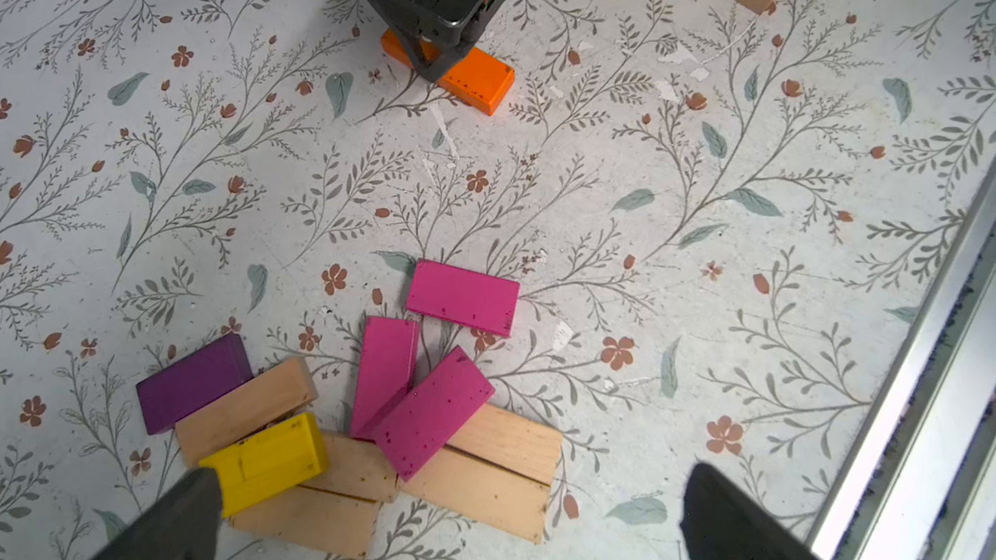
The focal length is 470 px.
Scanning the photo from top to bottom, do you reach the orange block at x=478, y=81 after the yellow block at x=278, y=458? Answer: no
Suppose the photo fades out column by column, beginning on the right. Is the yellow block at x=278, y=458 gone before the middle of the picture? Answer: no
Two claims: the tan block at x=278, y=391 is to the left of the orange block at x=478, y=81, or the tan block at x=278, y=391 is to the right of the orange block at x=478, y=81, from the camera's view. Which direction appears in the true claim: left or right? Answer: left
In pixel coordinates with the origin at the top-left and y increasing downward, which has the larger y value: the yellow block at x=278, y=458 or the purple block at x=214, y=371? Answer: the yellow block
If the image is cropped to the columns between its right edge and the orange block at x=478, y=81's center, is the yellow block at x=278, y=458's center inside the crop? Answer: no
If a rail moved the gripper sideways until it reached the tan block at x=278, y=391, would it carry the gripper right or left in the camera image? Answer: left
